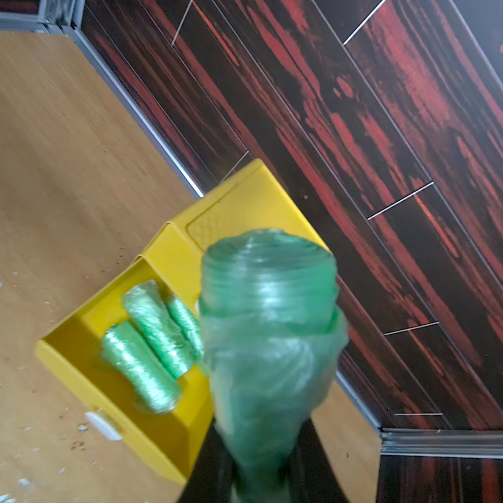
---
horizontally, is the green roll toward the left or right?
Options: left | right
left
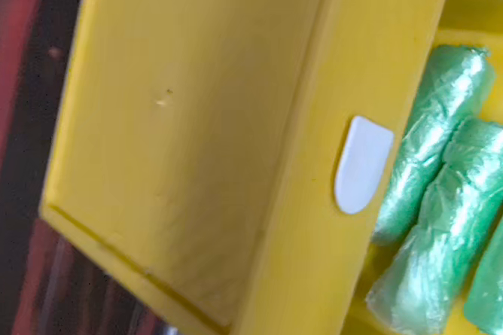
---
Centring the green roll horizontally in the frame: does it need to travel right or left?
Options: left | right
left
